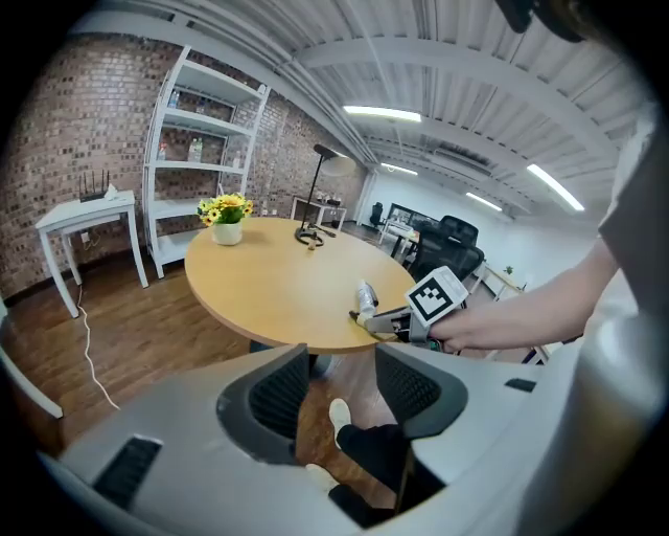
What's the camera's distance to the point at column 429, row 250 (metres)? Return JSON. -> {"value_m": 1.188}
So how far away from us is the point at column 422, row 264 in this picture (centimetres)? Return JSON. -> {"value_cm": 127.4}
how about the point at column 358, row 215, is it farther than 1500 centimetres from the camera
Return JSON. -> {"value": false}
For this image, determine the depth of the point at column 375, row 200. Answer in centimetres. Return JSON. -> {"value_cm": 545.4}
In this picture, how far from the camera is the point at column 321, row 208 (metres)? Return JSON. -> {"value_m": 2.955}
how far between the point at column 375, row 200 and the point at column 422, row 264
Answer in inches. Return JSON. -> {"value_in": 189.6}
